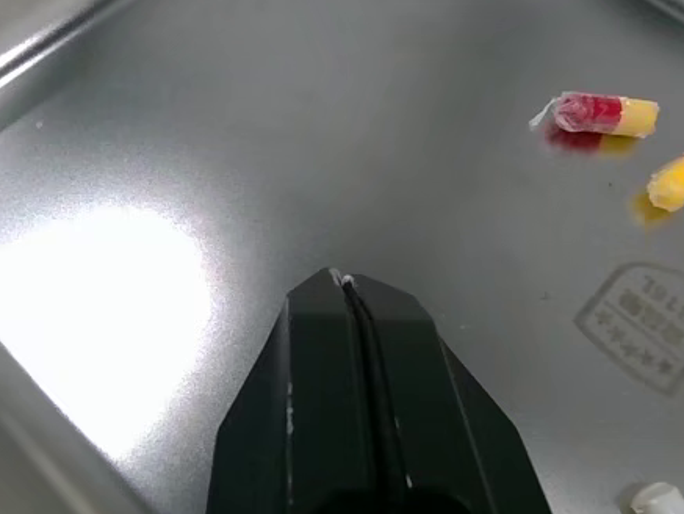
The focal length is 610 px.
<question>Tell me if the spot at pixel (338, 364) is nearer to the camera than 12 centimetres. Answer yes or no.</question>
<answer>yes</answer>
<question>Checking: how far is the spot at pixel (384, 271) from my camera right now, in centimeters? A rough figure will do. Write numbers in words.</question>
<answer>twelve centimetres</answer>
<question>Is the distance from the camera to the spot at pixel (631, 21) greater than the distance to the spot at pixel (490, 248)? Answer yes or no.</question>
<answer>yes</answer>
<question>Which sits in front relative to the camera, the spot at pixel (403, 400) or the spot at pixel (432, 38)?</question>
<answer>the spot at pixel (403, 400)</answer>
